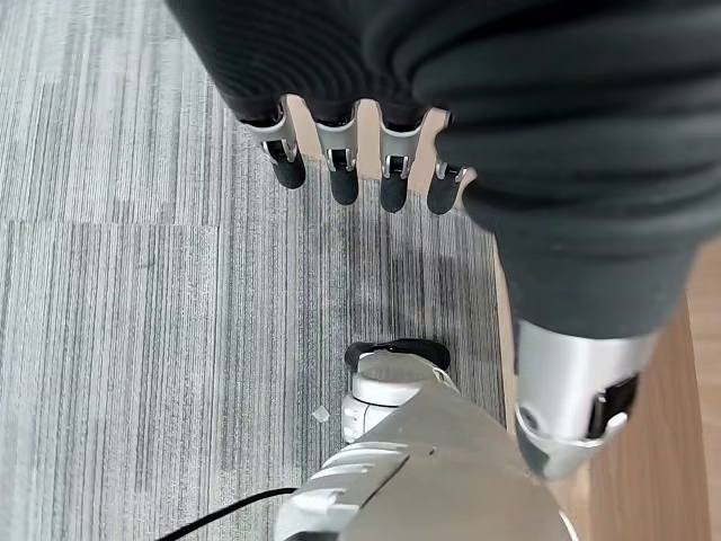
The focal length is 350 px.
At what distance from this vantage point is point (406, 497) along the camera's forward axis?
0.120 metres

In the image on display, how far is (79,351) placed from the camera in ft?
1.878

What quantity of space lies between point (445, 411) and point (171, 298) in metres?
0.552

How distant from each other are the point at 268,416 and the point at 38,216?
0.509 meters

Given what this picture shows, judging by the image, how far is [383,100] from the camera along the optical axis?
3.30 inches

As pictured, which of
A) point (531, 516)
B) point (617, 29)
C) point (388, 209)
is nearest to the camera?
point (617, 29)

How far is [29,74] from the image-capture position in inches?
24.35

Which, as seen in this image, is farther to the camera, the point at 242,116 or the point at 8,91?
the point at 8,91

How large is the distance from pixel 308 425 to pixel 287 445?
0.046 meters

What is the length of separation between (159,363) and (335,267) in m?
0.334

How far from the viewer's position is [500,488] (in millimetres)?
126

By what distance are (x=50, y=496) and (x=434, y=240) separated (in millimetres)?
760

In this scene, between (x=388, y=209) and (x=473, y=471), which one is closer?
(x=473, y=471)

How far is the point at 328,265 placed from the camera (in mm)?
647

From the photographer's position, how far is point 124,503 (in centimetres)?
55.6

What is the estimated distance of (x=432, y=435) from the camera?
0.551 feet

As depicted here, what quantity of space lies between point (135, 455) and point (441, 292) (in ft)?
1.912

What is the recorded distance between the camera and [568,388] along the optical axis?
7.3 cm

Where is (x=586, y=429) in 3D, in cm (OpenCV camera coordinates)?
(4.8, 3.1, 7.7)

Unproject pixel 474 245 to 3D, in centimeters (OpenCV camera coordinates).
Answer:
(21.0, -8.8, 69.2)

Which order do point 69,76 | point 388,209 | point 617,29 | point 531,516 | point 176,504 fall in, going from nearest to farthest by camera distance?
point 617,29, point 531,516, point 388,209, point 176,504, point 69,76

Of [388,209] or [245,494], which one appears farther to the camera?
[245,494]

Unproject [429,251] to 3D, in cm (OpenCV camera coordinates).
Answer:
(11.9, -7.3, 67.7)
